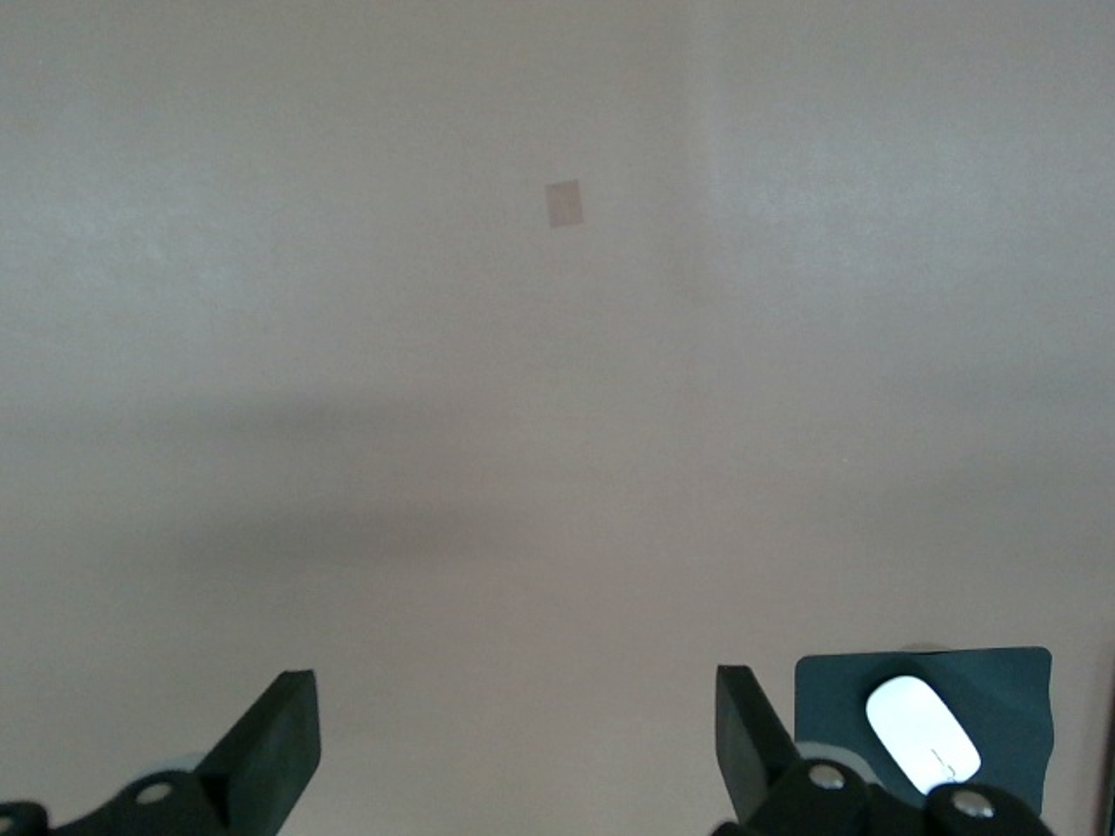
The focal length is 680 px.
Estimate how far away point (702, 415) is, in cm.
50.2
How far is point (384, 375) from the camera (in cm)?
49.9
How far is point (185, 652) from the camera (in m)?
0.537
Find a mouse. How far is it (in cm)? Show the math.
Position in the image: (915, 727)
Opposite edges: (892, 755), (950, 713)
Span in the image = √((950 - 892)² + (755 - 713)²) = 72 px
Real span ≈ 5.6 cm
Distance from the camera = focal length × real span / span in the image = 680 × 5.6 / 72 = 52.9 cm
